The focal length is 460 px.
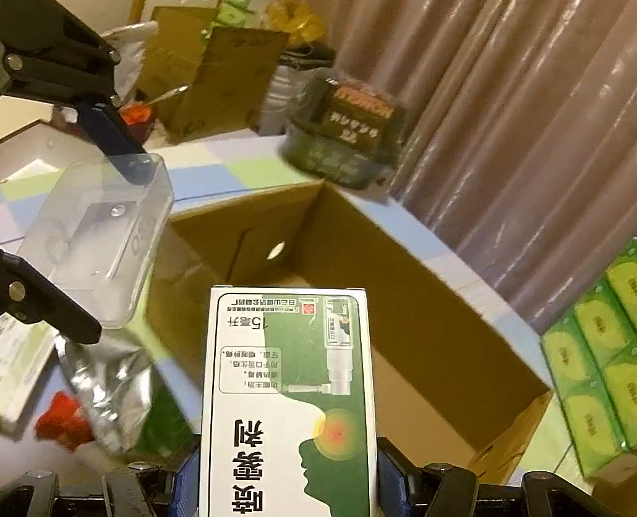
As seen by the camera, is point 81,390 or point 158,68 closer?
point 81,390

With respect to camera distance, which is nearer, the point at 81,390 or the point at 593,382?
the point at 81,390

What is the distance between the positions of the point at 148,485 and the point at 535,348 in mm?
710

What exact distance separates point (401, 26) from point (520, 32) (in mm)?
448

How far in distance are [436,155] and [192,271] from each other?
1448 mm

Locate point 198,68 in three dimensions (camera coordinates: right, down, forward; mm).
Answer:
(-335, -567, 1248)

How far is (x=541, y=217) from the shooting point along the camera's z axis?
145.1cm

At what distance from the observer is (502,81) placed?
145.6cm

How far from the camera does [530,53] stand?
1361 millimetres

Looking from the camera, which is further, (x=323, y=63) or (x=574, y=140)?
(x=323, y=63)

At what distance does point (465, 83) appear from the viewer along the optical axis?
1484 millimetres

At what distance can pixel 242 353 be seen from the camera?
4.03 inches

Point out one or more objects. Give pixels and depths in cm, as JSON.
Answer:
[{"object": "box", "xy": [414, 304], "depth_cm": 47.8}, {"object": "red scrap", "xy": [62, 428], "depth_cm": 29.9}, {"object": "silver foil bag", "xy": [111, 397], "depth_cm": 31.4}]

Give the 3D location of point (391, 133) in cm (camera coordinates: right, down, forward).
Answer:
(12.2, -21.0, 75.0)

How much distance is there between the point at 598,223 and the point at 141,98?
148.4cm

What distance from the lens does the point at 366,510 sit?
3.39 inches

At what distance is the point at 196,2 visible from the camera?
147.9 centimetres

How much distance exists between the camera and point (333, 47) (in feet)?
5.783
